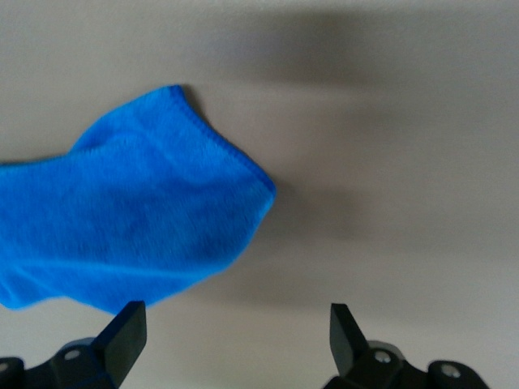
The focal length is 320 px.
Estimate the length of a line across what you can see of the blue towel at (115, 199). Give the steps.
Actual size ≈ 13.3 cm
Edge pixels: (83, 134), (163, 298)
Apparent size = √((163 - 83)² + (298 - 134)²) = 182 px
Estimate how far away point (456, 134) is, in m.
0.171
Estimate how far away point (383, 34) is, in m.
0.152
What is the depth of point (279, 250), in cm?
23.0
